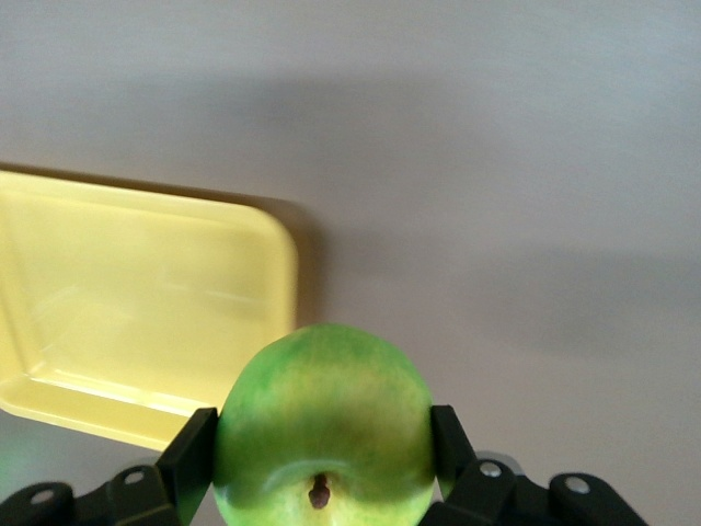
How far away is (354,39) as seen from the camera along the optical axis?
0.262 meters

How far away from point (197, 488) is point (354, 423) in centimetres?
5.3

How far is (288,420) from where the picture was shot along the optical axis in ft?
0.419

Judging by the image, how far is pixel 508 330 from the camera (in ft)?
1.049

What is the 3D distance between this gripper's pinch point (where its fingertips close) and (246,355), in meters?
0.224

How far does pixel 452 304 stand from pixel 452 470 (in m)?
0.208

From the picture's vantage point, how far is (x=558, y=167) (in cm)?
26.8

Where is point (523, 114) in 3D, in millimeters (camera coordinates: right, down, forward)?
(105, -93, 260)

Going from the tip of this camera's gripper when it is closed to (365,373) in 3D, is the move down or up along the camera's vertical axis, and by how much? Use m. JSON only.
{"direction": "up", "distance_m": 0.025}

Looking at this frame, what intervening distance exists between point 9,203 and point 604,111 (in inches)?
17.89

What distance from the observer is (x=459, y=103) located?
265 millimetres

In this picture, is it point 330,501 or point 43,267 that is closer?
point 330,501

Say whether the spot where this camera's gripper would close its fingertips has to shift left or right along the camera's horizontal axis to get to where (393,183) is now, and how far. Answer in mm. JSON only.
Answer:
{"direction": "right", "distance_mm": 39}

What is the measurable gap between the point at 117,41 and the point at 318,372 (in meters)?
0.289

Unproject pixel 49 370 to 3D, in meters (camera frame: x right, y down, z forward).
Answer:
(-0.316, 0.111, 0.437)

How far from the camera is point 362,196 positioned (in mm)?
301

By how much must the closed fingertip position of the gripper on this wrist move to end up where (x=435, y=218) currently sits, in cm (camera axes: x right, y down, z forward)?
(6.8, -9.2, 13.3)

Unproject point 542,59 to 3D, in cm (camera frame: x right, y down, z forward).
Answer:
(11.1, -12.0, 24.6)

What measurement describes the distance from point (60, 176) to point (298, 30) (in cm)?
23.1

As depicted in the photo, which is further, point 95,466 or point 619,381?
point 95,466

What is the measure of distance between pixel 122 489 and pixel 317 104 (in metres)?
0.244

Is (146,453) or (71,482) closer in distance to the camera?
(146,453)

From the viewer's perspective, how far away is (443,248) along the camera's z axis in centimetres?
30.4

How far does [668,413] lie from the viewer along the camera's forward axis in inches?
12.64

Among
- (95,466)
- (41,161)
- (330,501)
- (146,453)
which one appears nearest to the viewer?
(330,501)

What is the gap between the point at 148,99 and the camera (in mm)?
304

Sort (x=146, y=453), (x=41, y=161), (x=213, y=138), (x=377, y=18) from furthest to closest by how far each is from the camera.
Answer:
(x=146, y=453) > (x=41, y=161) > (x=213, y=138) > (x=377, y=18)
